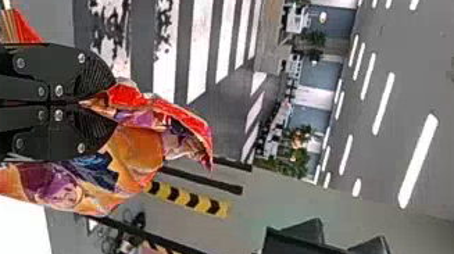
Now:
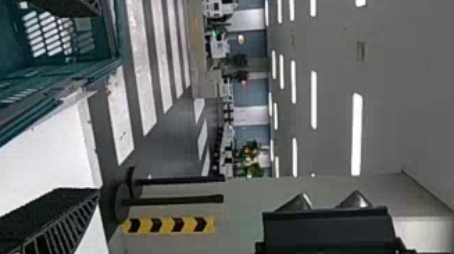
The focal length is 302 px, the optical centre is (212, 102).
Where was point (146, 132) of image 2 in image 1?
[190, 100]
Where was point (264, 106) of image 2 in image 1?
[331, 91]
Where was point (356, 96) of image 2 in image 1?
[430, 117]
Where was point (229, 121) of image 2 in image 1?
[290, 98]
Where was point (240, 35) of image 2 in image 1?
[324, 12]
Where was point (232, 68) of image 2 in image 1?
[306, 45]
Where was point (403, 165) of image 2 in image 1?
out of view
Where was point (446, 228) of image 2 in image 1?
out of view
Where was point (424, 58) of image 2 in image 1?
out of view
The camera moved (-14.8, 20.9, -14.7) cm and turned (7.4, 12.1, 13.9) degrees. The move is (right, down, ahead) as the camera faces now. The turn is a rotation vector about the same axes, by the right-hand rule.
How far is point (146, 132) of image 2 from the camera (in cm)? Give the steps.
Match in image 1: (190, 100)
Lens distortion: small
With the camera's turn undone = (190, 100) rotated by (-7.4, -12.1, -13.9) degrees = (129, 153)
Disparity in y = 153 − 132 = 21 px
Pixels from centre = 153 − 102 = 51 px
Depth = (focal length × move down − pixels from centre × move ahead) / disparity = (302 × 20.9 − 51 × (-14.7)) / 21 = (6311.8 − (-749.7)) / 21 = 7061.5 / 21 = 336.3 cm
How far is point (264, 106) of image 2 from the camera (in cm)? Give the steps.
Match in image 1: (331, 91)
Lens distortion: small
With the camera's turn undone = (331, 91) rotated by (-7.4, -12.1, -13.9) degrees = (261, 110)
Disparity in y = 110 − 106 = 4 px, too small to triangulate
Estimated depth ≈ 1254.0 cm
